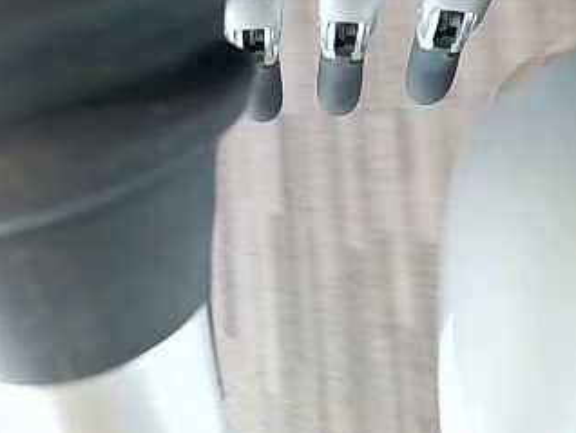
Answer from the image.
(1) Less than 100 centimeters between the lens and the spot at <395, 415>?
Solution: yes
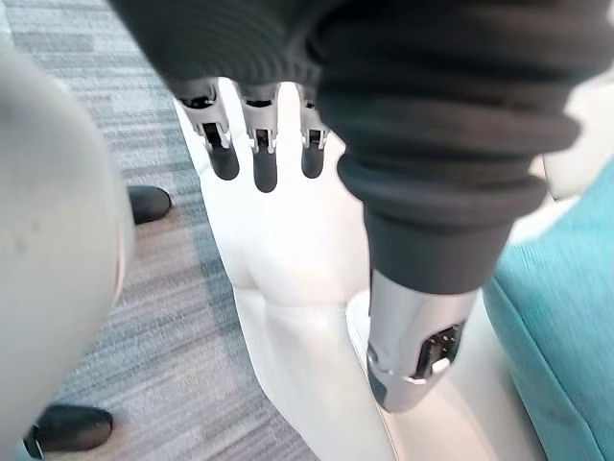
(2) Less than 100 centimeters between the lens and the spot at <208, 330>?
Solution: yes
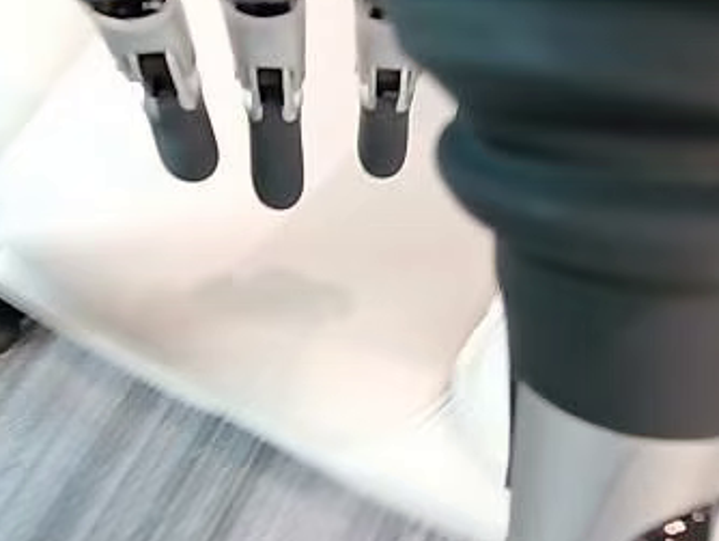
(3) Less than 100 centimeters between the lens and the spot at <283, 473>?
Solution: yes
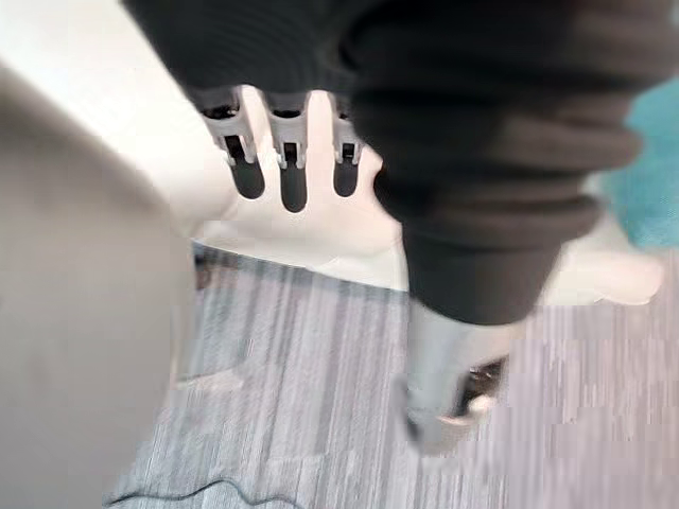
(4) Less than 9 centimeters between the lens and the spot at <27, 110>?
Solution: no
